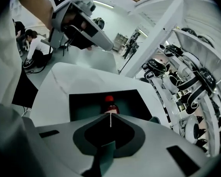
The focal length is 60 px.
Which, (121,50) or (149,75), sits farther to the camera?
(121,50)

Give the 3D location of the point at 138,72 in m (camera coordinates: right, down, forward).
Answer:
(0.611, -0.352, 1.186)

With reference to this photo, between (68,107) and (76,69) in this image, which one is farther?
(76,69)

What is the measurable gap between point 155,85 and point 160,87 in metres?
0.07

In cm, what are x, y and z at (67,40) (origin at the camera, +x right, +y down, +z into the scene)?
(-10.7, -11.6, 9.8)

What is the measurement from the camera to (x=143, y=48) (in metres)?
0.84

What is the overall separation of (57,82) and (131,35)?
5228mm

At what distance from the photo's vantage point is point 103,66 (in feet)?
5.74

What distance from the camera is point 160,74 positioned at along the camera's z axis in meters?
0.82

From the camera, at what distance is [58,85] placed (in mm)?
165

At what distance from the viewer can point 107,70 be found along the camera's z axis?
175.1 centimetres

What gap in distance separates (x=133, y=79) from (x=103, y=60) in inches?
73.07

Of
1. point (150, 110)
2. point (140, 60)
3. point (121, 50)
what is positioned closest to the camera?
point (150, 110)

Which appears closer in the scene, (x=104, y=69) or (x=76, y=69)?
(x=76, y=69)

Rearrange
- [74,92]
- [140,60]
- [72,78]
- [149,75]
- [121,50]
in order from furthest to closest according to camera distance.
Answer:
[121,50]
[140,60]
[149,75]
[72,78]
[74,92]

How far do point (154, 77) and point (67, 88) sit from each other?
98.8 centimetres

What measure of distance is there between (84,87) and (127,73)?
117.1cm

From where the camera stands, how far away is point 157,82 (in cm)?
69.7

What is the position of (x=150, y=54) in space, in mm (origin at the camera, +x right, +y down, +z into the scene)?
(710, -590, 817)

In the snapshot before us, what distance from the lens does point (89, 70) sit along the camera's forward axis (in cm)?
26.4

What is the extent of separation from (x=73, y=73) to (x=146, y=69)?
1.03 metres

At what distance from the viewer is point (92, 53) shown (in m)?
1.90

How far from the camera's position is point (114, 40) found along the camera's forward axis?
3.55 m
